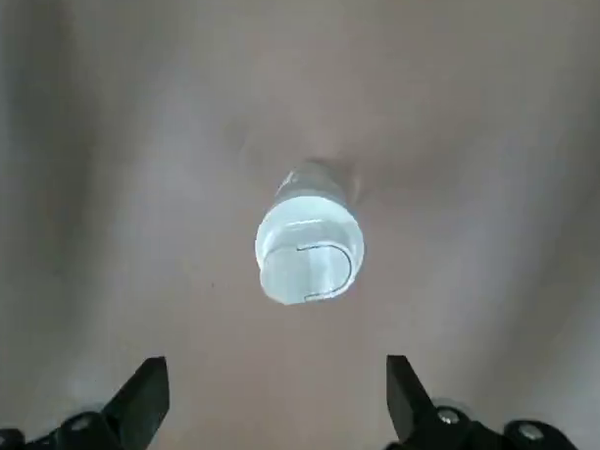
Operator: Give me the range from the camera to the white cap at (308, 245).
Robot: around 0.177 metres
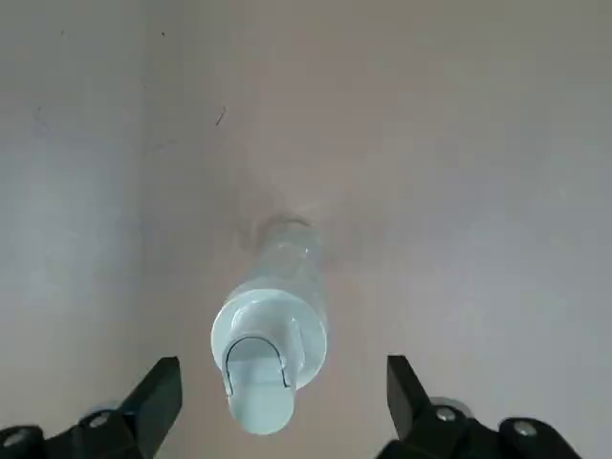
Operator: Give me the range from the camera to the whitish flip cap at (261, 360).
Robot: around 0.158 metres
